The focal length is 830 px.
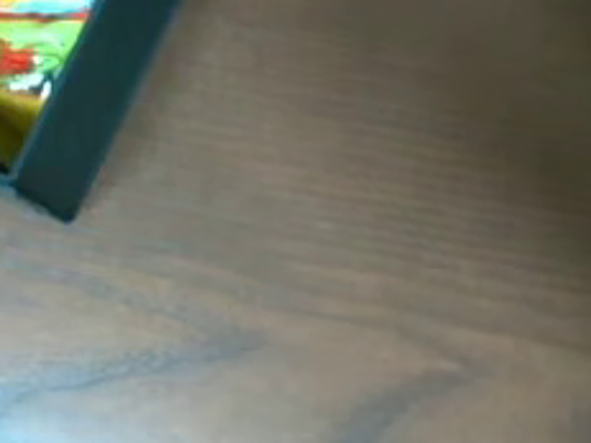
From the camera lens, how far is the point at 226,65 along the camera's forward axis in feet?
1.094

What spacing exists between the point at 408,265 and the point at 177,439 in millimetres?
111

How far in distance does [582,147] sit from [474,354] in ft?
0.319

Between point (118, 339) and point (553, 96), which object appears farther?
point (553, 96)

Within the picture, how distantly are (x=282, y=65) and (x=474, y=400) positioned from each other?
0.504 ft

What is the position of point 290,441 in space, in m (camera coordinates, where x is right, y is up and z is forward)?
(-0.002, -0.084, 0.318)

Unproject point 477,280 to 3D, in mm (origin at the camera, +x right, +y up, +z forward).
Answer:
(73, -24, 330)

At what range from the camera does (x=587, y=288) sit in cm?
33.2

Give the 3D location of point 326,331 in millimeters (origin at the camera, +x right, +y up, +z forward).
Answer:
(12, -43, 323)

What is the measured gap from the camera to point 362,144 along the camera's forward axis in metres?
0.333

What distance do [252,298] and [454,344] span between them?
0.082m

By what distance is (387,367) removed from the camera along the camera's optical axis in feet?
1.060

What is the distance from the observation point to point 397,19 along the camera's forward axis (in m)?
0.341

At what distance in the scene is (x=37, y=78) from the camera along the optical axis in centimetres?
28.9

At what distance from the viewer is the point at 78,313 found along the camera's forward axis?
1.043ft

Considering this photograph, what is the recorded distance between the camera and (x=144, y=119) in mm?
329

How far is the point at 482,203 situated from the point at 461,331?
0.052 metres

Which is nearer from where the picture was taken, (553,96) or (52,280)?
(52,280)

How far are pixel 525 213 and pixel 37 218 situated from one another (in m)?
0.192

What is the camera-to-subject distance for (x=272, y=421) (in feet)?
1.043
